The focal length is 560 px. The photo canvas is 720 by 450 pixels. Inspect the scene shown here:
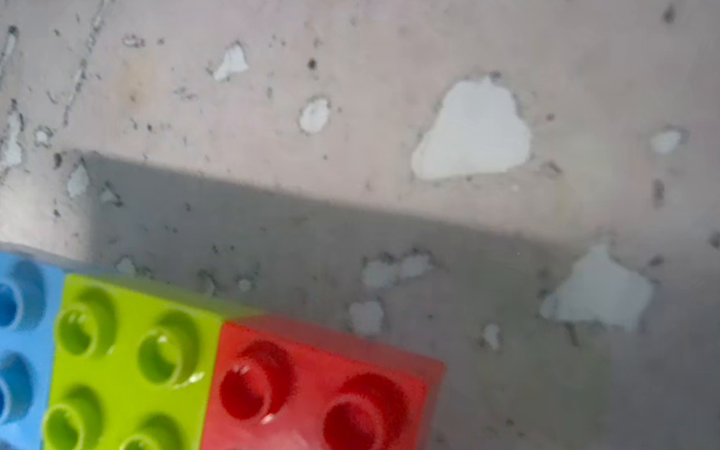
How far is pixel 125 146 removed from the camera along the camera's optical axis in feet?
0.447

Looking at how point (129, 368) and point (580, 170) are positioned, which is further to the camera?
point (580, 170)

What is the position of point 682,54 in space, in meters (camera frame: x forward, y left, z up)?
(0.109, -0.051, 0.024)

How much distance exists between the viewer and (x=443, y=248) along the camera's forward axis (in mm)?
114

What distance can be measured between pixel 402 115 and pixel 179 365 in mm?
65

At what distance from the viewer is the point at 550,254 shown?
11.0 centimetres

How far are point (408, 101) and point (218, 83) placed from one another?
4.3 cm

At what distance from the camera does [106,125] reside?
5.44 inches

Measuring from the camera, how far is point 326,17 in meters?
0.126

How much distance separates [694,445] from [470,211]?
0.173 ft

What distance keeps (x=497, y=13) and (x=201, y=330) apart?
77mm

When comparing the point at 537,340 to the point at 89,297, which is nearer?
the point at 89,297

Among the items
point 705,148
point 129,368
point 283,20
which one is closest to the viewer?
point 129,368

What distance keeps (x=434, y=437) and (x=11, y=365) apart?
0.267 ft

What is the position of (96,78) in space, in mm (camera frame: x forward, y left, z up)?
(140, 66, 33)

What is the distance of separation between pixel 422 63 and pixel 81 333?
0.261ft

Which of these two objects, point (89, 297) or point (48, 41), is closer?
point (89, 297)

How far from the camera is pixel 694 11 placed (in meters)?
0.109

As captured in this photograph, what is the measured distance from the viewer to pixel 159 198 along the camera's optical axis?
0.132m

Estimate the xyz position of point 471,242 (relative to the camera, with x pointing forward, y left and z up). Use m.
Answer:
(0.113, -0.020, -0.004)

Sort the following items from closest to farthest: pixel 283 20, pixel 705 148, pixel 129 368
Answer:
1. pixel 129 368
2. pixel 705 148
3. pixel 283 20

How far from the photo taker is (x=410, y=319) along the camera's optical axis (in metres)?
0.114

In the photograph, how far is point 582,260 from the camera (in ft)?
0.355
